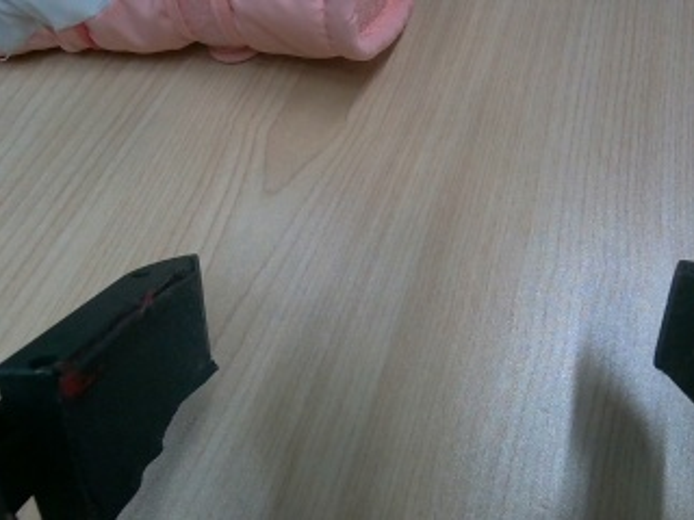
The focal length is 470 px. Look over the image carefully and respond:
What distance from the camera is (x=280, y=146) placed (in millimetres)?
148

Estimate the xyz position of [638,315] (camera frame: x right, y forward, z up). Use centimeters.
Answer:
(7.1, 10.8, -1.3)

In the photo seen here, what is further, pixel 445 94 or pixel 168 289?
pixel 445 94

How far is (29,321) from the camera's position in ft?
0.43

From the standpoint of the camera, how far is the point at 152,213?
14.2cm

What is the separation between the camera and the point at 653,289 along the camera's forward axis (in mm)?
110

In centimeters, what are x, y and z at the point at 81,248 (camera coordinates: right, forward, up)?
(-7.5, 14.0, 0.3)

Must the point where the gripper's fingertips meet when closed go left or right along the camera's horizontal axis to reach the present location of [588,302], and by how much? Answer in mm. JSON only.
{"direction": "right", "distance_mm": 40}

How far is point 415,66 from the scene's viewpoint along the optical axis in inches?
6.21

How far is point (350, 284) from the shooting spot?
0.12 meters

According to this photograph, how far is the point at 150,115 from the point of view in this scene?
16.2cm

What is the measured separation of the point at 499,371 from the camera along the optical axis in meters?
0.11

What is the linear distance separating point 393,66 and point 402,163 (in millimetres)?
43

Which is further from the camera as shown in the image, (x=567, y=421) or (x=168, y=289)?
(x=567, y=421)

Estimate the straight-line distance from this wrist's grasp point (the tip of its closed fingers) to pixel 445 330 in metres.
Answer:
0.01

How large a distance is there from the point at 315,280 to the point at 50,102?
12.1 centimetres

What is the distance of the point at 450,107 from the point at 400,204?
1.59 inches

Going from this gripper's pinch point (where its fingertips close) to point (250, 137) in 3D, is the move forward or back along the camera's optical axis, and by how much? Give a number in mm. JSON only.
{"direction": "forward", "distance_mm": 39}

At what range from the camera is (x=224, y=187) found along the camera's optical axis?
0.14m

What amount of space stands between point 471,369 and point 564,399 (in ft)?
0.07

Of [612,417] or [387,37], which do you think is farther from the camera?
[387,37]

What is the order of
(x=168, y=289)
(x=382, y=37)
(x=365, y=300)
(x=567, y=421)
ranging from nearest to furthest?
(x=168, y=289) < (x=567, y=421) < (x=365, y=300) < (x=382, y=37)

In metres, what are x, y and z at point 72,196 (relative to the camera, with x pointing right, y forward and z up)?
(-0.083, 0.150, 0.019)

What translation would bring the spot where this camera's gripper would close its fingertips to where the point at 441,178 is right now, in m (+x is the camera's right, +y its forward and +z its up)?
(0.008, 0.022, 0.031)

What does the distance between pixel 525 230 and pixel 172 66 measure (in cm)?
13.6

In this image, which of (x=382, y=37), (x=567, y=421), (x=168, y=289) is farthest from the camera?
(x=382, y=37)
